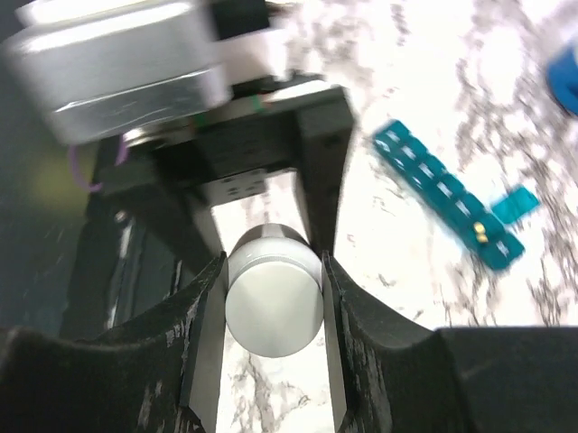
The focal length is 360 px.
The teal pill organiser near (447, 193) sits 38.7 centimeters from the camera.
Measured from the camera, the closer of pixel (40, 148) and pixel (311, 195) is pixel (311, 195).
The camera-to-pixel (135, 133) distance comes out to 13.5 centimeters.
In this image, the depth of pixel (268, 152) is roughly 16.0 centimeters.
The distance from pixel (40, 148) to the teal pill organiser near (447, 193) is 51.4 centimeters.
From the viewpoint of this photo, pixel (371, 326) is 7.6 centimeters away.
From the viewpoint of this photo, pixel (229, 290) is 12.4 centimeters away.
